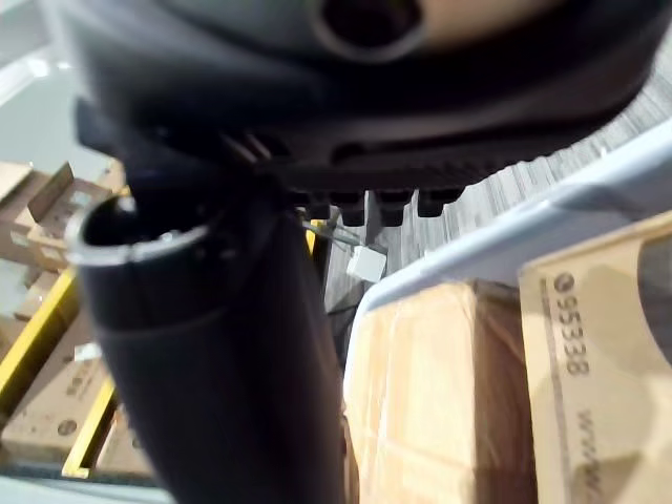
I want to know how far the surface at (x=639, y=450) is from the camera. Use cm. Roughly 9.8 cm from the viewpoint.
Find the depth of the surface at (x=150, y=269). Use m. About 0.048 m from the camera.
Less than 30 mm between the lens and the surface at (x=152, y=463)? no
